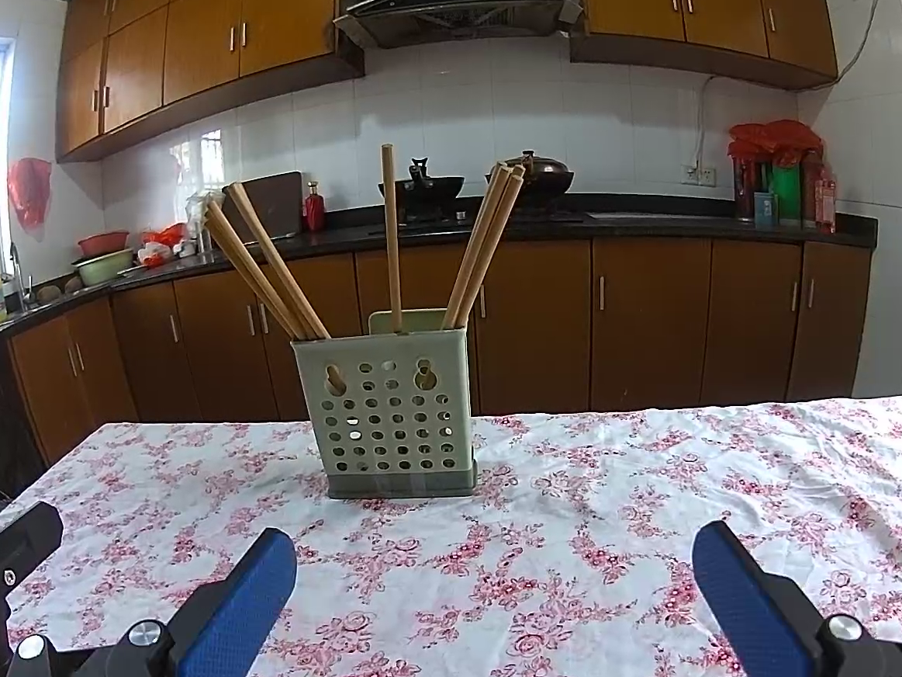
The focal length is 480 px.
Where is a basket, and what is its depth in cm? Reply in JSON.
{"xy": [386, 397], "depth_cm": 34.1}
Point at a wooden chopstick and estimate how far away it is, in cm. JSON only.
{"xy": [292, 292], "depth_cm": 29.9}
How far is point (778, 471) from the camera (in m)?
0.376
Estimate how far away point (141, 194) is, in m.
1.776
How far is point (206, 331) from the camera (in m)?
1.474
